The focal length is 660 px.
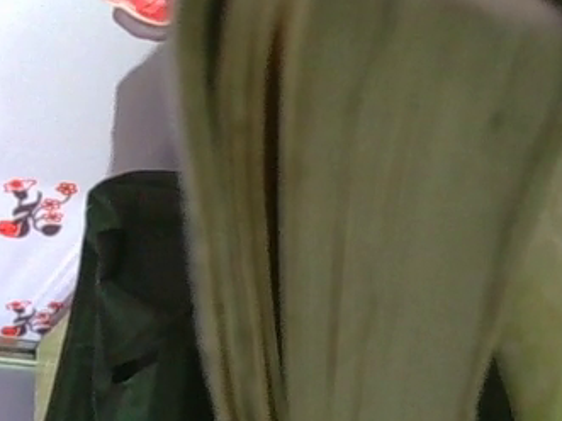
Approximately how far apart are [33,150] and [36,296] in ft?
0.897

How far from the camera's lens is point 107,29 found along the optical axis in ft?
1.759

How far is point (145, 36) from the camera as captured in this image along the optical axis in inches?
21.45

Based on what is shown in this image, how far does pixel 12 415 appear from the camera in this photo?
897 mm

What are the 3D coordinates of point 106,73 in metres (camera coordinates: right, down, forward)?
(-0.147, -0.115, 0.571)

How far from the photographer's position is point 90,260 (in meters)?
0.555

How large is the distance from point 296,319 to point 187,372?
1.185 ft

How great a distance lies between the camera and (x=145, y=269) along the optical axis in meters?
0.464

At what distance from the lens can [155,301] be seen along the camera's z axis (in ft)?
1.428

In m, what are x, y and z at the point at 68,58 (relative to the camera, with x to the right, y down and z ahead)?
(-0.172, -0.124, 0.553)

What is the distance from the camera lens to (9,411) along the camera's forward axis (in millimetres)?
898

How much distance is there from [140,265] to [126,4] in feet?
0.670

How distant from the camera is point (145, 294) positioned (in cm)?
44.6

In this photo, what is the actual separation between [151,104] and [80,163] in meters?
0.106

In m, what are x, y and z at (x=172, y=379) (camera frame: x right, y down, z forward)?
(-0.064, 0.101, 0.399)

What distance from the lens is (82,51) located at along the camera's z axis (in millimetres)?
550
